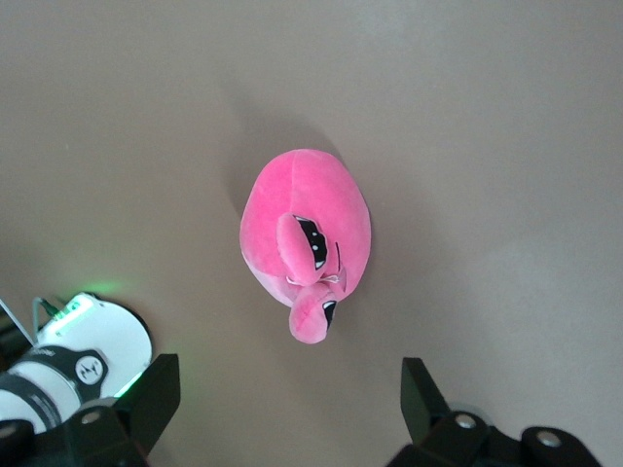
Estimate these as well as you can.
[INFO] real distance the spot at (422, 240) to the spot at (156, 112) (cm): 37
[INFO] distance between the spot at (483, 305) and the spot at (388, 343) (cm): 14
[INFO] the spot at (186, 186) depth (cm): 50
[INFO] the spot at (414, 258) z distance from camera (cm): 48
[INFO] camera range to the spot at (156, 112) (cm): 48
[INFO] sensor-to-spot at (422, 240) distance (cm): 47
[INFO] line length the spot at (186, 186) to the spot at (453, 406) (cm): 49
[INFO] the spot at (483, 305) camera depth (cm): 48
